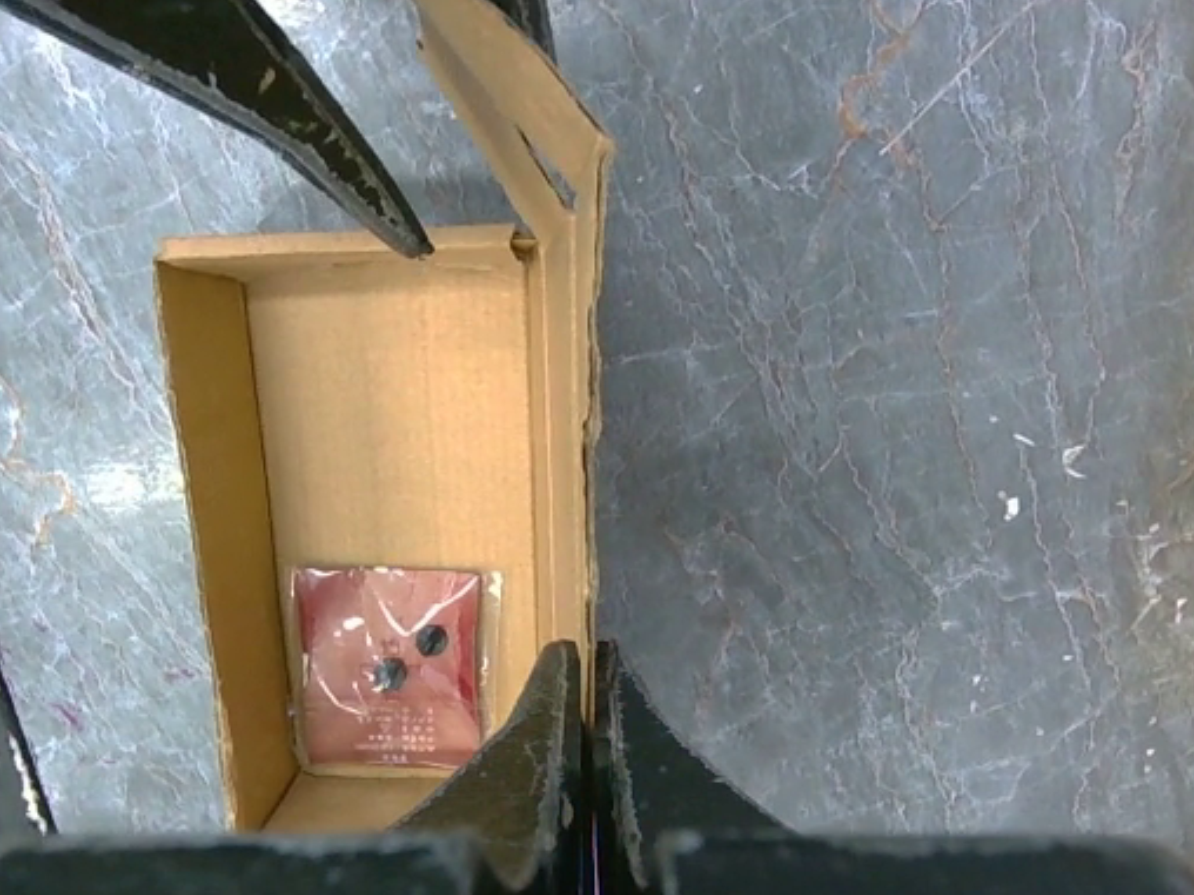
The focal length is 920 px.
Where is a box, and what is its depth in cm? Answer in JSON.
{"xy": [381, 409], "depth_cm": 28.5}
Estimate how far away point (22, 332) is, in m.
0.279
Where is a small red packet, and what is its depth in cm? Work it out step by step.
Pixel: (386, 633)
Edges: (386, 569), (386, 764)
Apparent size = 764 - 569 = 195 px
Actual size ≈ 6.9 cm
Depth = focal length * actual size / apparent size = 920 * 6.9 / 195 = 32.6 cm
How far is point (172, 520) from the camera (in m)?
0.300
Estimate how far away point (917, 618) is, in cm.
32.0
